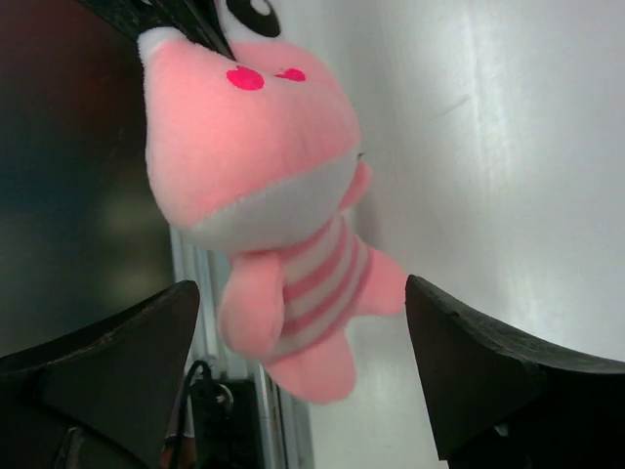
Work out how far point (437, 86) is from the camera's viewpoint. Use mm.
about 304 millimeters
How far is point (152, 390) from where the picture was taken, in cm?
about 10.7 centimeters
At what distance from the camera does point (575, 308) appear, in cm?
about 27.0 centimeters
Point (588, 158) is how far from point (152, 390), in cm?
about 30.3 centimeters
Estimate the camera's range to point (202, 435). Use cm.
about 37.8 centimeters
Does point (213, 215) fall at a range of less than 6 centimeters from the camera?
no
